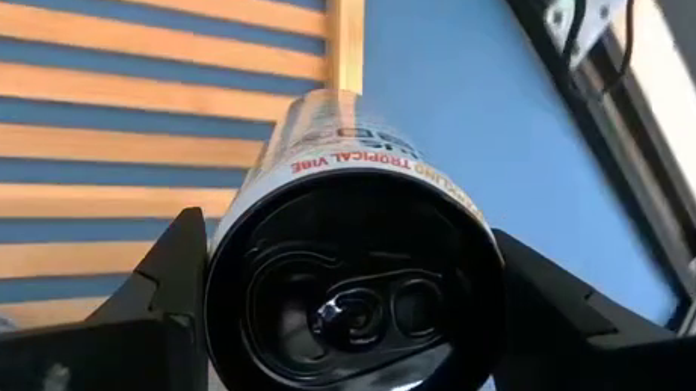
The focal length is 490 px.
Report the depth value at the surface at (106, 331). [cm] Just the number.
5.0
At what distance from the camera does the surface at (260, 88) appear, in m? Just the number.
0.271
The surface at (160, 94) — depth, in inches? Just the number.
9.5
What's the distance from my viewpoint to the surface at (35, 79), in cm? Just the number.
21.2
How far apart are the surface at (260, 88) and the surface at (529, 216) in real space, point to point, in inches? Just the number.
9.5
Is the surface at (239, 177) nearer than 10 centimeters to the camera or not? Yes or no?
no
